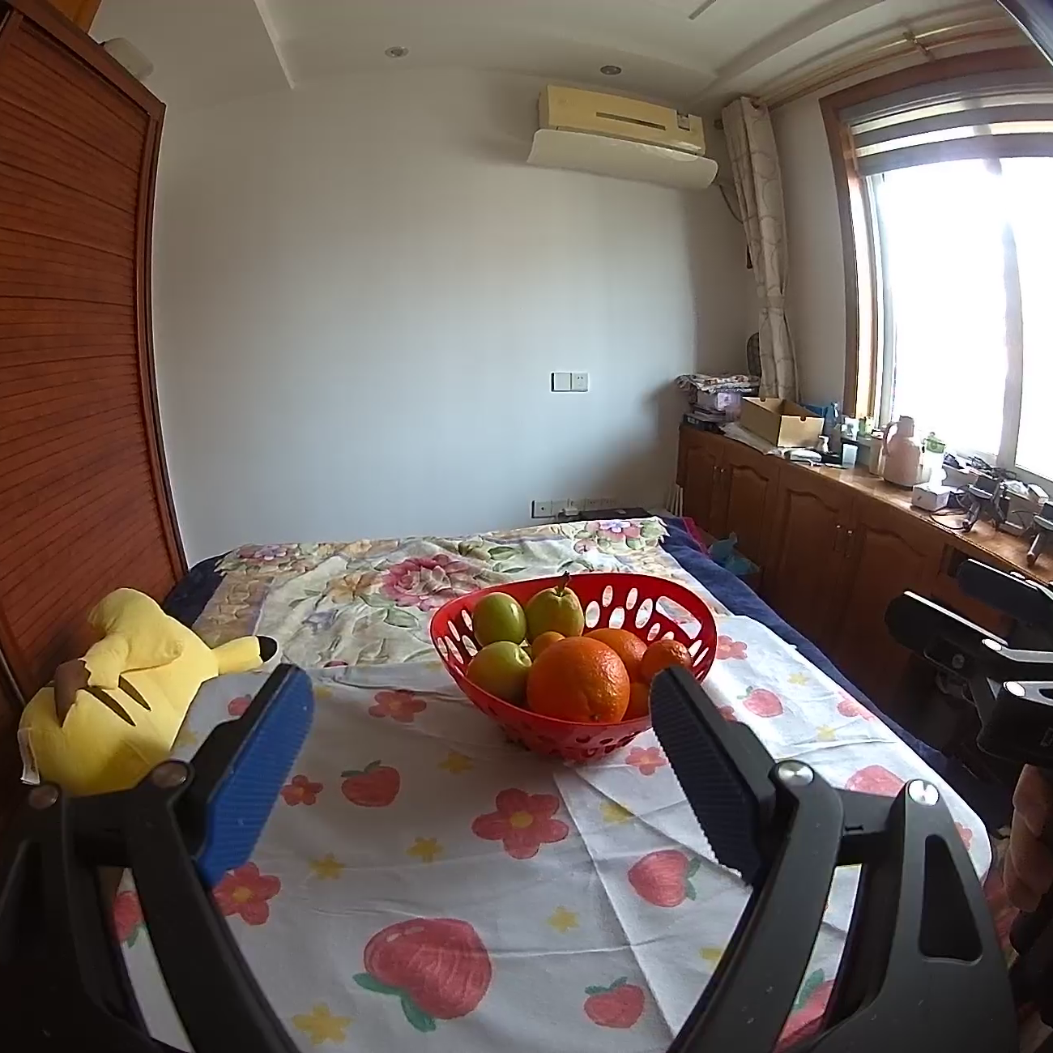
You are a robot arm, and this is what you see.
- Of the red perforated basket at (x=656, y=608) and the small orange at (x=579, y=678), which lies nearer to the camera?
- The small orange, I think.
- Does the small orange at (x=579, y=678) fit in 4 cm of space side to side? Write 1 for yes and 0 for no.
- 0
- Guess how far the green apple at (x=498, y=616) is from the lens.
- It's roughly 44.4 cm from the lens.
